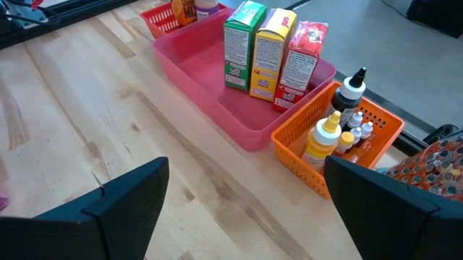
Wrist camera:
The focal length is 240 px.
> Forward gap along the tool axis between gripper tips and the orange bin at (301,168) in m?
Around 0.163 meters forward.
> how far sideways is the orange bin at (301,168) from the tool tip
Use m.
0.078 meters to the right, more or less.
